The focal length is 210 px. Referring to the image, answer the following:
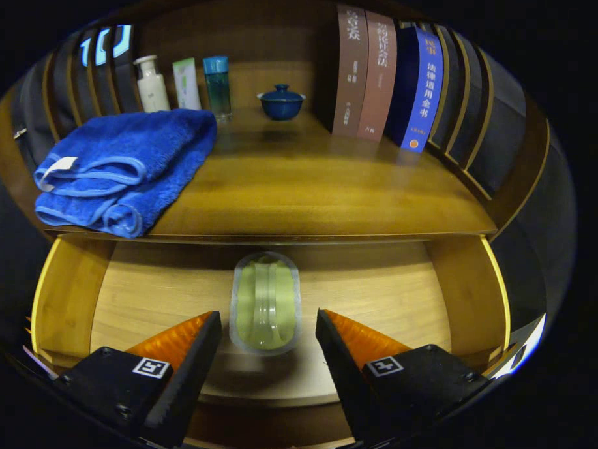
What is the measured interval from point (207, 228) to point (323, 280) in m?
0.156

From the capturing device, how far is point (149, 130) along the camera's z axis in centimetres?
14.4

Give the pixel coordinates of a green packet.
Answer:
(266,303)

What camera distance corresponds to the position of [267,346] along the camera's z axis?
0.182 meters

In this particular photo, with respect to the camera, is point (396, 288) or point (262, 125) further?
point (262, 125)

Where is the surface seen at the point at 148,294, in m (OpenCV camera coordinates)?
(-0.183, 0.098, 0.202)

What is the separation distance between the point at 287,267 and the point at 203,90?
13.92 inches

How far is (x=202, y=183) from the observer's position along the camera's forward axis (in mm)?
176

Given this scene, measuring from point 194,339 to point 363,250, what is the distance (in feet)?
0.777

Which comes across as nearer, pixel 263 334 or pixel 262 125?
pixel 263 334

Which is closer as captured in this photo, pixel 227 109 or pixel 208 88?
pixel 208 88

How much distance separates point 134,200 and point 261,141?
172 mm

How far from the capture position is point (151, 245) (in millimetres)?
247

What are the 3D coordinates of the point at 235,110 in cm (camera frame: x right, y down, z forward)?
(-11.4, -25.3, 34.1)

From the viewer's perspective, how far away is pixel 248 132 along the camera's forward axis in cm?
26.4

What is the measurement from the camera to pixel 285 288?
225 millimetres

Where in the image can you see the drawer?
(70,294)

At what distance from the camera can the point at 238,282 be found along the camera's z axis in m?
0.227

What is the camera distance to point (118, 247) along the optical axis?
23.4 cm
